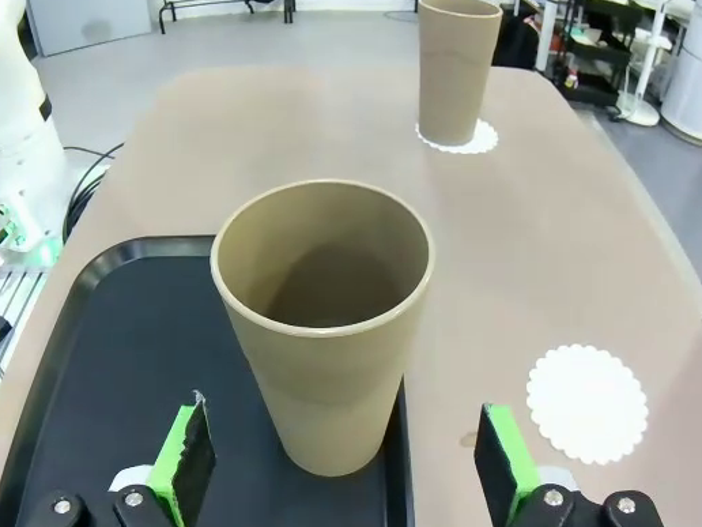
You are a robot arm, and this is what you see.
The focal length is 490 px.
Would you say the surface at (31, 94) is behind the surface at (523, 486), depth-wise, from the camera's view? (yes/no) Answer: Yes.
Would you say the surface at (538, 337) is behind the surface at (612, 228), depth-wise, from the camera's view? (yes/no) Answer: No.
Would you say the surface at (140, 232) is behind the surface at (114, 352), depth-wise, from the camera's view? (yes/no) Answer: Yes.
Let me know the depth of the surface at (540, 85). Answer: 67.9 cm.
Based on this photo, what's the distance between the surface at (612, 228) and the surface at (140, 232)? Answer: 46.1 cm.
